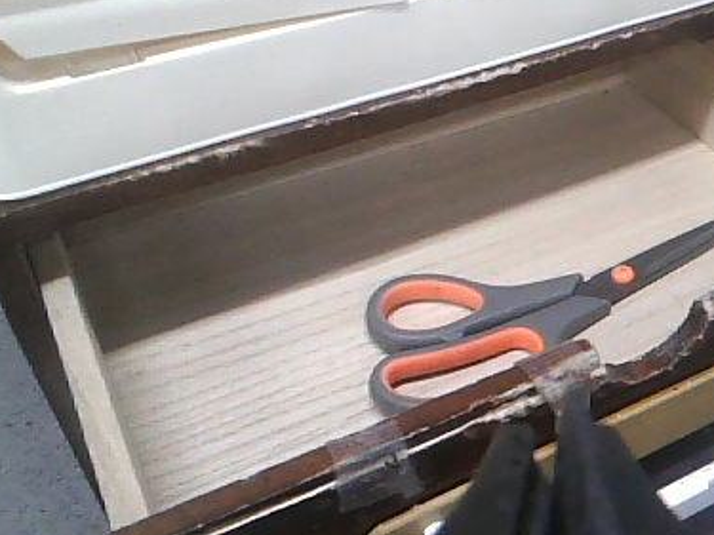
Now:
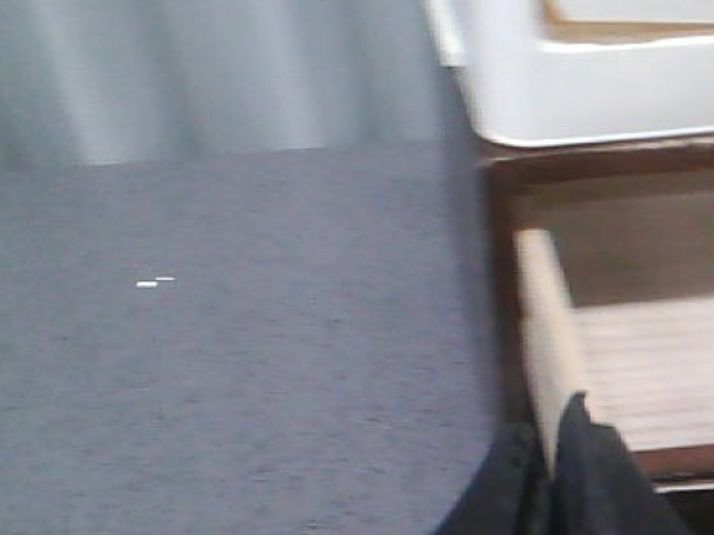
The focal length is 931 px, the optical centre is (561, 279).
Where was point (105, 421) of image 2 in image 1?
out of view
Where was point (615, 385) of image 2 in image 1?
[192, 413]
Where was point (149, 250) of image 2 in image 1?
out of view
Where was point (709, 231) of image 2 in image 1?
[282, 218]
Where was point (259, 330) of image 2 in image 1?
out of view
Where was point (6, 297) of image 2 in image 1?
out of view
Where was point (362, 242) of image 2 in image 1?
out of view
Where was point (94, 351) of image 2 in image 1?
out of view
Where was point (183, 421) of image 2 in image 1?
out of view
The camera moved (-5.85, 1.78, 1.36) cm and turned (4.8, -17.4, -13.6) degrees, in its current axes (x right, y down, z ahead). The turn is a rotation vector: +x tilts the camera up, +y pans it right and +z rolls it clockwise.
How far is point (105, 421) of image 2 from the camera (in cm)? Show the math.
Same point in image 1: out of view, so can't triangulate
Depth by eye ≈ 52.0 cm
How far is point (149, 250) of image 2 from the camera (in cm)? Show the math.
Same point in image 1: out of view, so can't triangulate
Depth by eye ≈ 66.1 cm
